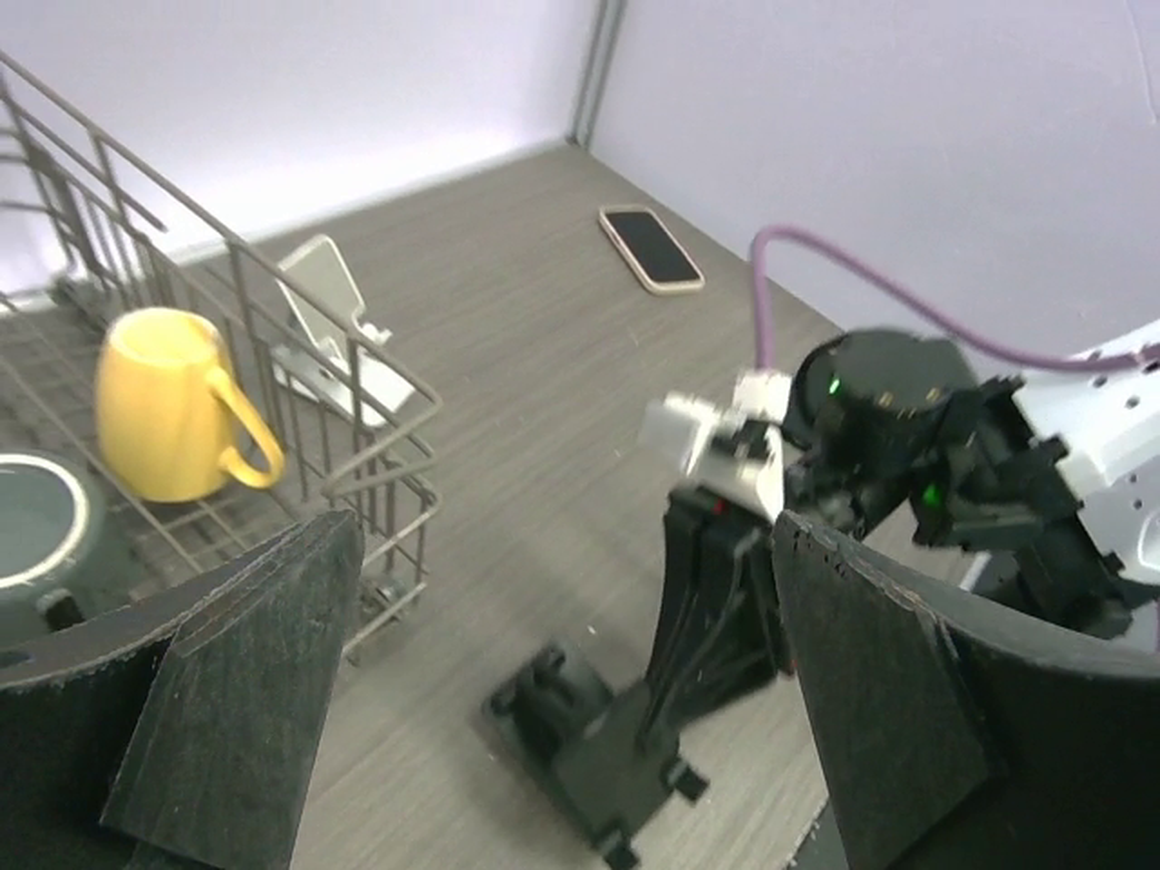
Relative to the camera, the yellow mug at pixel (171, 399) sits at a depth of 16.0 in.
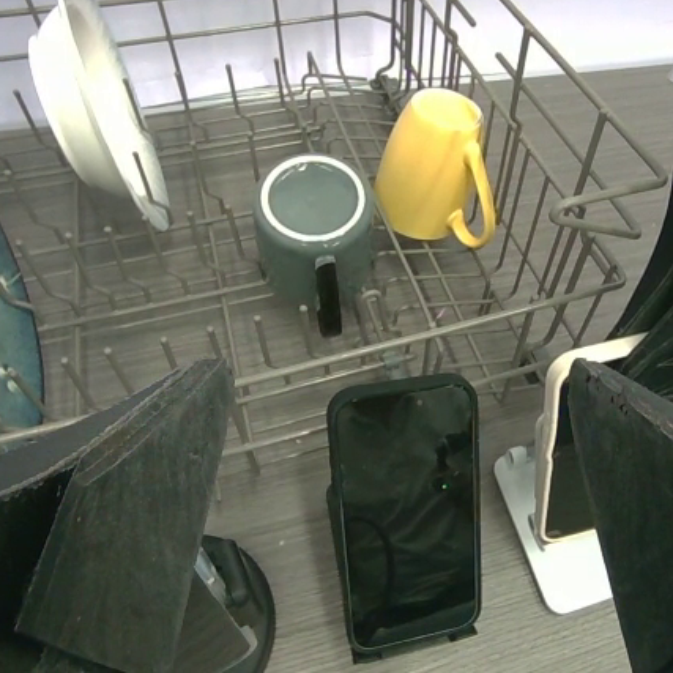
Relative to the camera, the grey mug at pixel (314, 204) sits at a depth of 16.8 in.
